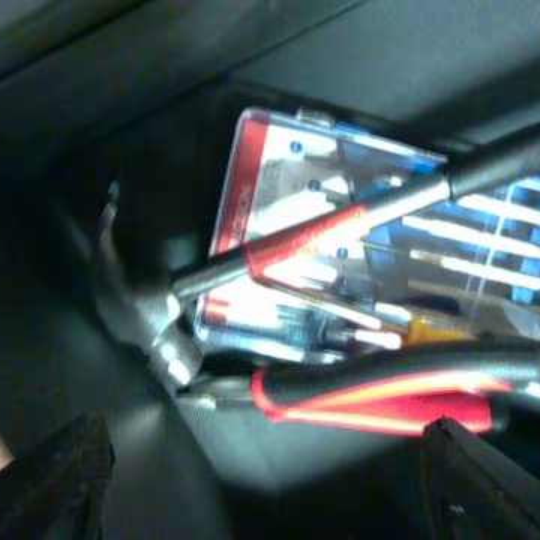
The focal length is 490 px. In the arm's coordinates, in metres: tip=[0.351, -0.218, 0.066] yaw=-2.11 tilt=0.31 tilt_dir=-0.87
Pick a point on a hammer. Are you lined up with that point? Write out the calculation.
Hammer: at (138, 300)
Going straight down, the gripper lands at: (244, 341)
Error right in the image: about -0.032 m
Error up in the image: about 0.017 m
Image right, in the arm's axes = (cos(yaw), sin(yaw)) = (cos(-2.11), sin(-2.11)) = (-0.513, -0.858)
Image up, in the arm's axes = (-sin(yaw), cos(yaw)) = (0.858, -0.513)
Move = error right * image right + error up * image up = -0.032 * (-0.513, -0.858) + 0.017 * (0.858, -0.513) = (0.031, 0.019) m
Goal = tip + move = (0.351, -0.218) + (0.031, 0.019) = (0.382, -0.199) m
Distance to move = sqrt(0.031^2 + 0.019^2) = 0.036 m
Lined up (within 0.02 m)? 0.036 >= 0.02, so no
